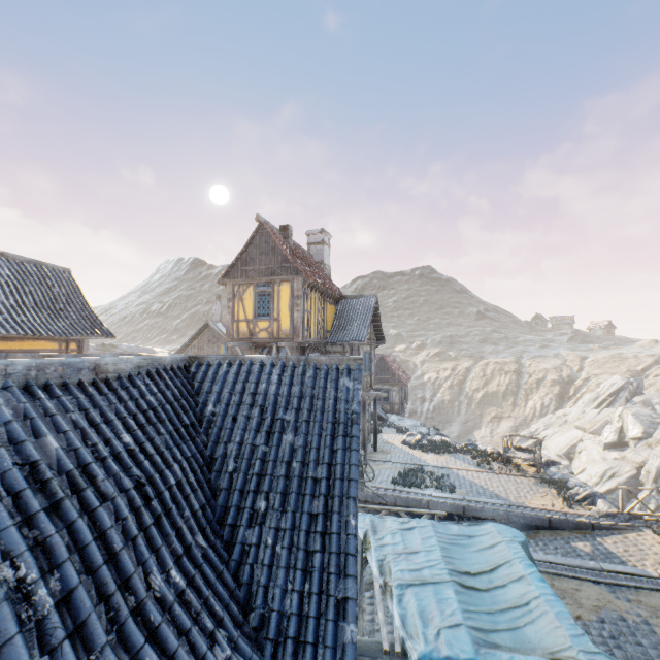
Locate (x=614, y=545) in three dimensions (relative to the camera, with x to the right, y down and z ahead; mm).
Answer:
(10015, 7580, 11633)

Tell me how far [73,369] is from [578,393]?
215ft

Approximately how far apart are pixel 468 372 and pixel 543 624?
70379 mm

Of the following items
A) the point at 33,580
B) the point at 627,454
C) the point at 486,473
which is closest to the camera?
the point at 33,580

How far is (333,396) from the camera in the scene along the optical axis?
5.09 m

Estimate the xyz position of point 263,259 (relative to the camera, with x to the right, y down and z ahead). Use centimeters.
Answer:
(-330, -350, 1636)

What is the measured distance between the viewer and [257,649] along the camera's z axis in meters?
3.20

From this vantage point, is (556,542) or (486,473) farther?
(486,473)

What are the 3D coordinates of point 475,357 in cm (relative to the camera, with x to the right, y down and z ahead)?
(3383, 634, 7650)

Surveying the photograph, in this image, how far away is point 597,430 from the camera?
3797cm

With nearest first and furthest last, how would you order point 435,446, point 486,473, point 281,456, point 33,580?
point 33,580, point 281,456, point 486,473, point 435,446

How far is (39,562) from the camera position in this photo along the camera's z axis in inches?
91.1

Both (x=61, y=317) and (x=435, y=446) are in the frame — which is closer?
(x=61, y=317)

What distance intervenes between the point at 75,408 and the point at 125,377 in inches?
37.2

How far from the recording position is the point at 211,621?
3070 mm

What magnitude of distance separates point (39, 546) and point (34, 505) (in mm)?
281

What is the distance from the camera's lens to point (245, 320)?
1630 cm

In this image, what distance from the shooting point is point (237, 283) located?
16.5 meters

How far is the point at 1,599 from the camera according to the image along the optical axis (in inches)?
79.4

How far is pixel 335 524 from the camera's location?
3.91m

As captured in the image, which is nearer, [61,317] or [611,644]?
[611,644]

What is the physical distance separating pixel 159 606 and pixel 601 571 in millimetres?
12745

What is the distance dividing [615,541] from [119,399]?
16.4 meters
